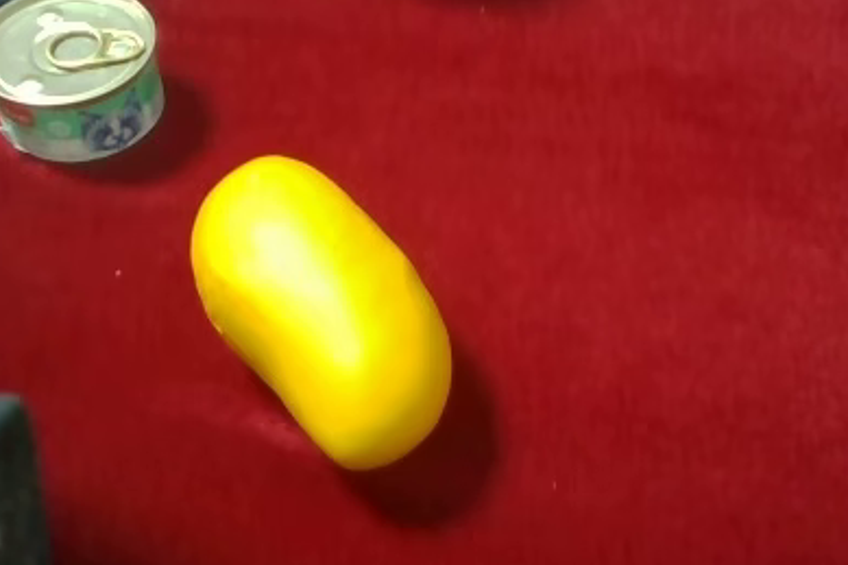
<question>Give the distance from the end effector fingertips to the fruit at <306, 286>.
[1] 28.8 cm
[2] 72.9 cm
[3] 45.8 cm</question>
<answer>1</answer>
